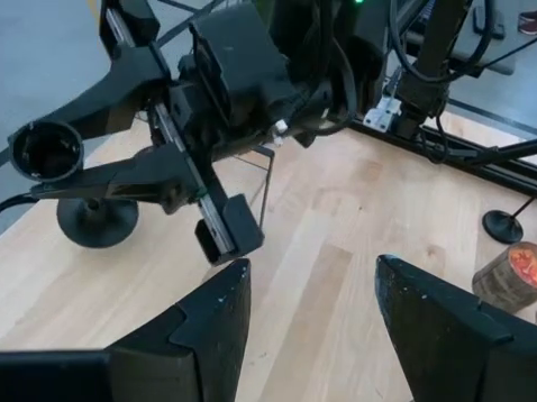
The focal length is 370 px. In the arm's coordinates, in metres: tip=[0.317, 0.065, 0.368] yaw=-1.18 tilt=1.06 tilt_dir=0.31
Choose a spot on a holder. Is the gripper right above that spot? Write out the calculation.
Holder: at (47, 151)
Going straight down, the gripper lands: below the image
Error right in the image ≈ -0.126 m
Error up in the image ≈ 0.091 m
Image right, in the arm's axes = (cos(yaw), sin(yaw)) = (cos(-1.18), sin(-1.18)) = (0.381, -0.925)
Image up, in the arm's axes = (-sin(yaw), cos(yaw)) = (0.925, 0.381)
Move = error right × image right + error up × image up = -0.126 × (0.381, -0.925) + 0.091 × (0.925, 0.381) = (0.036, 0.151) m
Goal = tip + move = (0.317, 0.065) + (0.036, 0.151) = (0.353, 0.216) m
Length of the move = √(0.036² + 0.151²) = 0.155 m
Lined up (within 0.02 m)? 0.155 ≥ 0.02, so no
